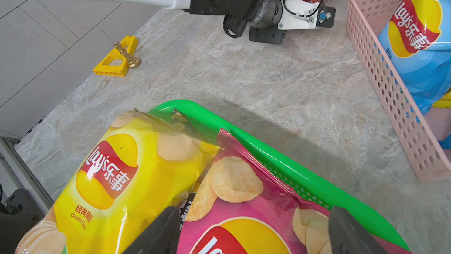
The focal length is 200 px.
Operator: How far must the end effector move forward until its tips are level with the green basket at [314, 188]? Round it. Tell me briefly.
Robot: Approximately 0.10 meters.
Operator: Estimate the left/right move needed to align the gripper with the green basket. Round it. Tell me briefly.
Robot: Close to 0.06 meters to the right.
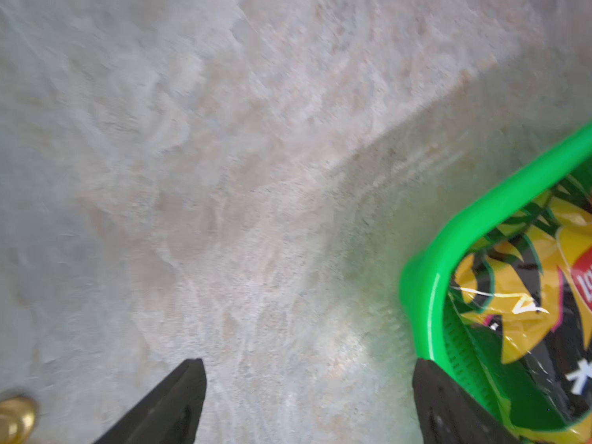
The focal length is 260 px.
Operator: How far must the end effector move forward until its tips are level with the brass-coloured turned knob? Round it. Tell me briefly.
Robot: Approximately 0.04 meters.
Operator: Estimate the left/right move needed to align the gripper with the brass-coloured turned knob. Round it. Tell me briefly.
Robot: Close to 0.20 meters to the left.
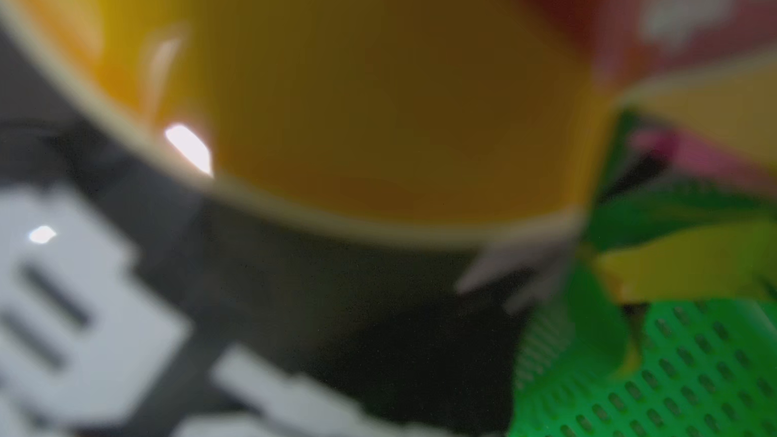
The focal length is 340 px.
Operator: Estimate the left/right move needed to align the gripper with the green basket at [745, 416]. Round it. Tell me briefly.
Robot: Close to 0.12 meters to the right.
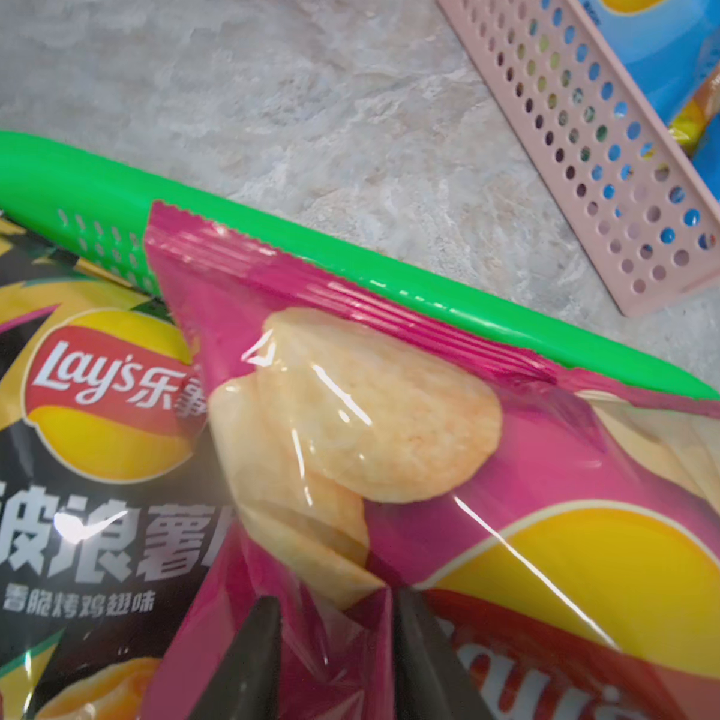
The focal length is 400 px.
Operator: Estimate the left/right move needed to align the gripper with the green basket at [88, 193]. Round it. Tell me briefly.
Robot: Close to 0.09 meters to the left.
